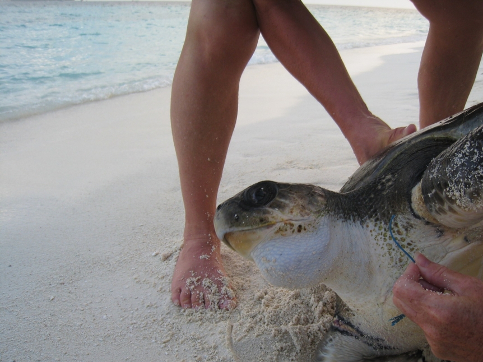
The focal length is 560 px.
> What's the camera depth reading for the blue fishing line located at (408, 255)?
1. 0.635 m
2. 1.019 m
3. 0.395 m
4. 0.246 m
1
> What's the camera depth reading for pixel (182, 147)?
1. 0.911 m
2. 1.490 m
1
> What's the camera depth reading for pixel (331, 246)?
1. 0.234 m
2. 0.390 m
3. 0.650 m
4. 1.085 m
3
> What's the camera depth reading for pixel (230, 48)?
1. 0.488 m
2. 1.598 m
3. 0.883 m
3
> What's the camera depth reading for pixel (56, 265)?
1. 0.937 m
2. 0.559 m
1
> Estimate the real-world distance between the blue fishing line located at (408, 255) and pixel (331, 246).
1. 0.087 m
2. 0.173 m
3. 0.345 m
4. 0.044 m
1
